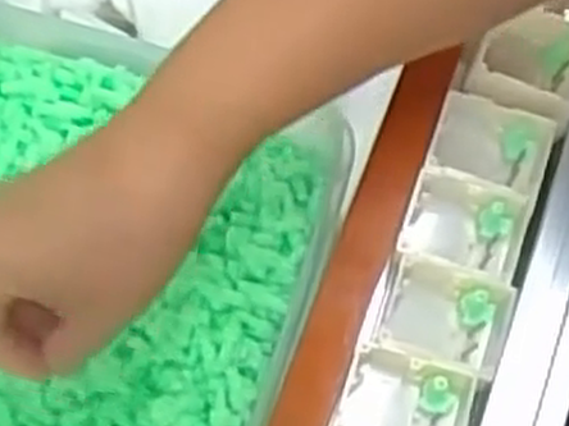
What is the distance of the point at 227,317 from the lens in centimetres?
43.6

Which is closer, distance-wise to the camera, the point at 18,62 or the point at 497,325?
the point at 497,325

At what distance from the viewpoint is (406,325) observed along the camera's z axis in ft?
1.274

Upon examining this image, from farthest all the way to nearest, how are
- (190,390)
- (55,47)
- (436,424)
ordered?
(55,47), (190,390), (436,424)

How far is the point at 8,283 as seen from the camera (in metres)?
0.337

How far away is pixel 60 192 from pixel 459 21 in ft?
0.473

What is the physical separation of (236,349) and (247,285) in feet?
0.091

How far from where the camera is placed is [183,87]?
0.332 metres

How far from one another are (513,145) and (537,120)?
1.3cm

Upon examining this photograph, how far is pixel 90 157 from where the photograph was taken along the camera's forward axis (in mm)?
339

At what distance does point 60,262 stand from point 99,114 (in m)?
0.147

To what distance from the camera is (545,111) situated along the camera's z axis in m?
0.401

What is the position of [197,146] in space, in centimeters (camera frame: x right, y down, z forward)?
(-2.8, -2.1, 32.8)

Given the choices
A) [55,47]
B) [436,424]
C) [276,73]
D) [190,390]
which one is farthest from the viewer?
[55,47]

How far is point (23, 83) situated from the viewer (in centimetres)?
48.2

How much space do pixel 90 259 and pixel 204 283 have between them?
0.354 ft

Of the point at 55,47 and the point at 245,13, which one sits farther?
the point at 55,47

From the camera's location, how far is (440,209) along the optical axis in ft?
1.305

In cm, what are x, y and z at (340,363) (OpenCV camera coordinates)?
(2.1, 5.6, 38.0)

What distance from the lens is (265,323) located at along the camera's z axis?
0.433 meters

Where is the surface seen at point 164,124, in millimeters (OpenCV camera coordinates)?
(-39, -29, 331)

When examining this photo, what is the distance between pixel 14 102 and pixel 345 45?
214 mm
